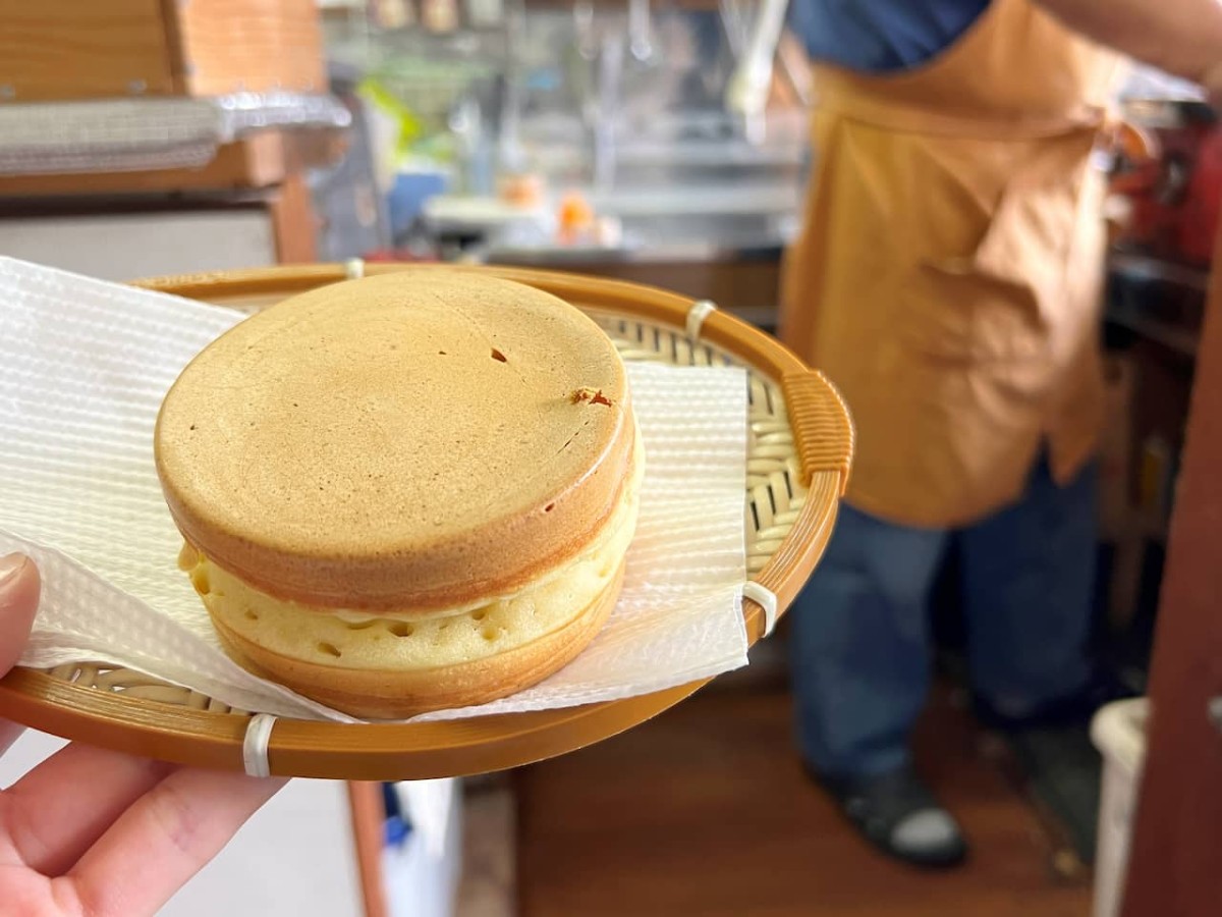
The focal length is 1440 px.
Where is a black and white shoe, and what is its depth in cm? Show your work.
Position in the image: (900, 818)
Edges: (813, 775), (965, 856)
Apparent span = √((965 − 813)² + (856 − 775)²) = 172 px
Actual span ≈ 24.9 cm
Depth = focal length × actual span ÷ apparent span = 1440 × 24.9 ÷ 172 = 208.5 cm
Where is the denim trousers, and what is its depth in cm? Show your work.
Position in the image: (894, 622)
Edges: (794, 704), (1095, 533)
Apparent span = √((1095 − 794)² + (704 − 533)²) = 346 px
Actual span ≈ 50.2 cm
Depth = focal length × actual span ÷ apparent span = 1440 × 50.2 ÷ 346 = 208.9 cm
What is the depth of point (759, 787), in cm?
219.2
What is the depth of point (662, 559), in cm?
119.0
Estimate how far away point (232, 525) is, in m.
1.06
